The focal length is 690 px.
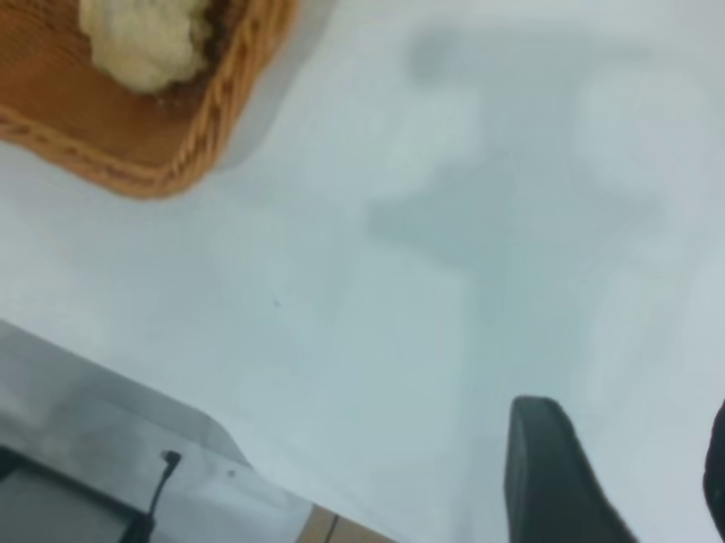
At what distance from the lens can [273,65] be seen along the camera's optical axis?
1.213ft

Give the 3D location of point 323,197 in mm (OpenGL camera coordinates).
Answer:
(-19, 45, -389)

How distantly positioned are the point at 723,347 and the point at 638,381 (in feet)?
0.17

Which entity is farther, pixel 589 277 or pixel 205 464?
pixel 205 464

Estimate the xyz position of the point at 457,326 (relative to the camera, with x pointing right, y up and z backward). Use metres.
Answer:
(0.059, -0.029, -0.406)

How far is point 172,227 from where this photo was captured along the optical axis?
398mm

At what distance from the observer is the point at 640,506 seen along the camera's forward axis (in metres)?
0.43

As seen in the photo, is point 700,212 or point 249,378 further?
point 249,378

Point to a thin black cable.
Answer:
(164, 481)

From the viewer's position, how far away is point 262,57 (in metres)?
0.30

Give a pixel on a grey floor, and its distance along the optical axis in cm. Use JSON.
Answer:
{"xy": [100, 445], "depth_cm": 106.7}

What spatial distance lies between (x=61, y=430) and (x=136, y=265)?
0.77 m

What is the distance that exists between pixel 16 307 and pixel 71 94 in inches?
5.76

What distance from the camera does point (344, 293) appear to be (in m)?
0.40

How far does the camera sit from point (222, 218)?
0.40 metres

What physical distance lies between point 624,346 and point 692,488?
106 mm

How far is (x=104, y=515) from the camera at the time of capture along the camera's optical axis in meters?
0.75

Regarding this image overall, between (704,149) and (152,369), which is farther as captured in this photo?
(152,369)

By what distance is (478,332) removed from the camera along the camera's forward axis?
0.41m
